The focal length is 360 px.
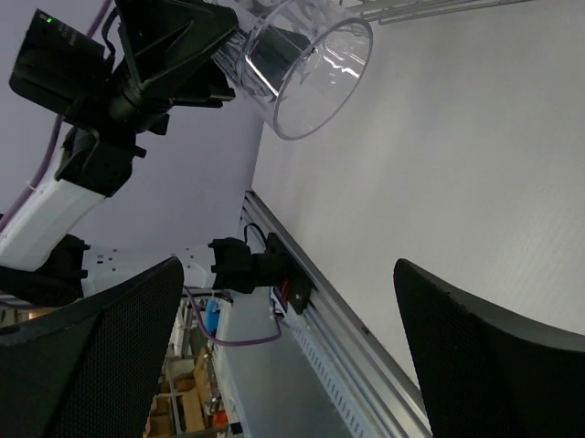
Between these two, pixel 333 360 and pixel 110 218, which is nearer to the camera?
pixel 333 360

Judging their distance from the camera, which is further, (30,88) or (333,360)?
(333,360)

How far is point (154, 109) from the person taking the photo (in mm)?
318

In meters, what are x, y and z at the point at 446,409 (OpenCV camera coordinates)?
(0.042, 0.052, 0.097)

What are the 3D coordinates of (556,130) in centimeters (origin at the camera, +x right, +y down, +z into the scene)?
(19.9, -6.7, 26.8)

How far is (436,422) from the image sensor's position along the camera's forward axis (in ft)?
0.341

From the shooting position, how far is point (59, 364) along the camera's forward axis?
6.9cm

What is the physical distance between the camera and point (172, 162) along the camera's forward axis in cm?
83.0

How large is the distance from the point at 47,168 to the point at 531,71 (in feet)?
1.531

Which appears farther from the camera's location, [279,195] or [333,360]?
[279,195]

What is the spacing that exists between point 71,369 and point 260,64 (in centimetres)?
19.4

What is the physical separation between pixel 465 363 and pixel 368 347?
0.396m

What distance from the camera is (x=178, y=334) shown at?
5.011 feet

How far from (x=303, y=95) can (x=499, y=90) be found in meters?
0.183

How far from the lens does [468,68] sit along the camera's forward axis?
1.114ft

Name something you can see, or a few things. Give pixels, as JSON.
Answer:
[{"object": "held cup", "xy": [306, 64]}]

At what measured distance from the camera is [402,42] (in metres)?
0.424

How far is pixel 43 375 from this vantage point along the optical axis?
0.212ft
